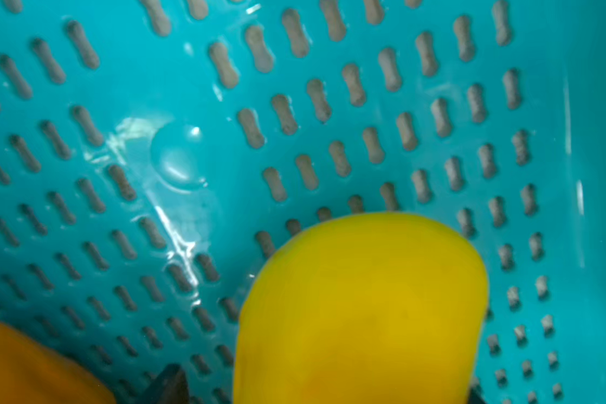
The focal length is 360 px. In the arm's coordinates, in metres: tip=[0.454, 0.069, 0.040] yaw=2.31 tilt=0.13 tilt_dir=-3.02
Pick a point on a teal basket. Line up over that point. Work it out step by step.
Teal basket: pixel (150, 58)
Going straight down, the gripper lands at: (312, 323)
Error right in the picture ≈ -0.039 m
Error up in the picture ≈ 0.075 m
Picture right, in the arm's axes = (cos(yaw), sin(yaw)) = (cos(2.31), sin(2.31)) = (-0.674, 0.739)
Picture up, in the arm's axes = (-sin(yaw), cos(yaw)) = (-0.739, -0.674)
Move = error right * picture right + error up * picture up = -0.039 * (-0.674, 0.739) + 0.075 * (-0.739, -0.674) = (-0.029, -0.079) m
New position = tip + move = (0.454, 0.069) + (-0.029, -0.079) = (0.425, -0.010) m
Distance to move = sqrt((-0.029)^2 + (-0.079)^2) = 0.084 m
Lined up before moving (within 0.02 m)? 0.084 >= 0.02, so no
